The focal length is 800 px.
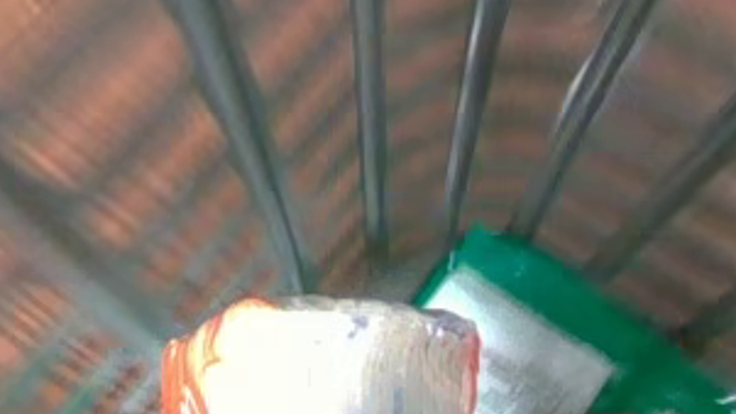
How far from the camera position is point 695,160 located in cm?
19.8

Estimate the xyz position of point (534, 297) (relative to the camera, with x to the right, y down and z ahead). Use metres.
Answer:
(0.055, 0.030, 0.267)

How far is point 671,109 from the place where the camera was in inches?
7.49

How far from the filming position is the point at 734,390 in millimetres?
257

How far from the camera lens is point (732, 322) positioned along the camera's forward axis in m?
0.237

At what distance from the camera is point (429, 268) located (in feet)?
0.883

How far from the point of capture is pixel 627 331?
0.866 feet

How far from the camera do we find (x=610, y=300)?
267mm

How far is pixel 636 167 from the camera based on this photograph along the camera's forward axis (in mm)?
211

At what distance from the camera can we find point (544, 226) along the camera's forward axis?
25.5 centimetres

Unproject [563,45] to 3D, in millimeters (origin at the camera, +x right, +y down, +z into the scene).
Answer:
(46, -38, 190)

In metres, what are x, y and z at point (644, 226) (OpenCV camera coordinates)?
(0.078, 0.006, 0.229)

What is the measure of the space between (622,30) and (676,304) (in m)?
0.104
